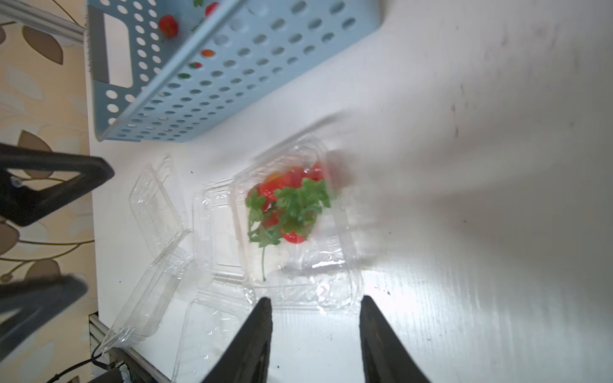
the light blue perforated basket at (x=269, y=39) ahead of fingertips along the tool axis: 9 cm.
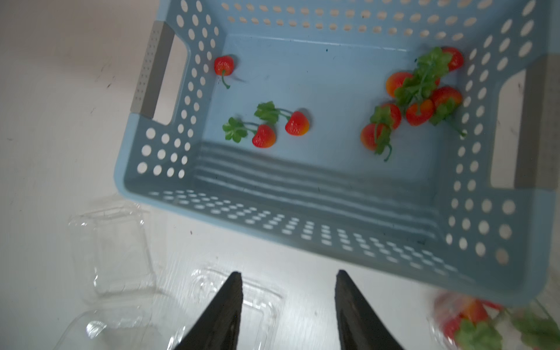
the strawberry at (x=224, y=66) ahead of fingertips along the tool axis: 20 cm.
